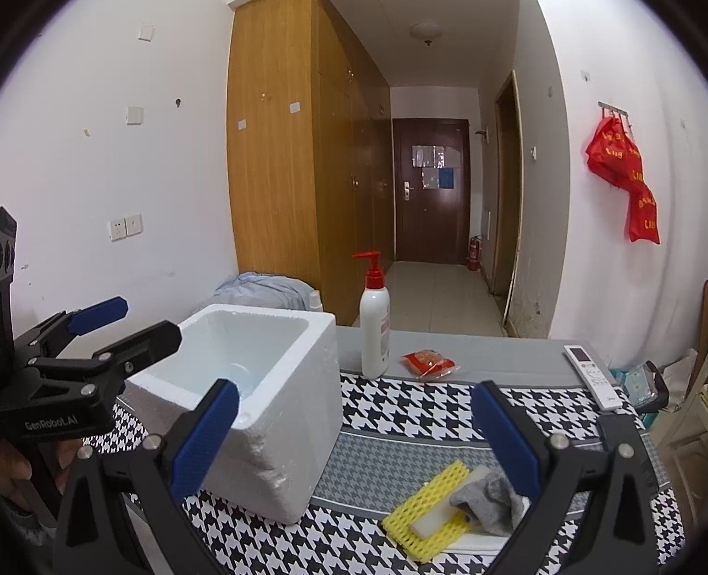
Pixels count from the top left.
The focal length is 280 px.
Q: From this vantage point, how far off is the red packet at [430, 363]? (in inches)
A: Somewhere near 16.7 inches.
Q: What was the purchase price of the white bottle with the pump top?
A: The photo cannot show its price.
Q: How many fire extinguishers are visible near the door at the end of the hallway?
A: One fire extinguisher.
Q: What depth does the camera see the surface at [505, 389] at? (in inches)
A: 14.8 inches, roughly.
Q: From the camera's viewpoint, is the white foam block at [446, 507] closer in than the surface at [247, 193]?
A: yes
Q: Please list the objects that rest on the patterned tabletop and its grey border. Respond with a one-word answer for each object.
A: Box, bottle, packet, remote, netting, cloth
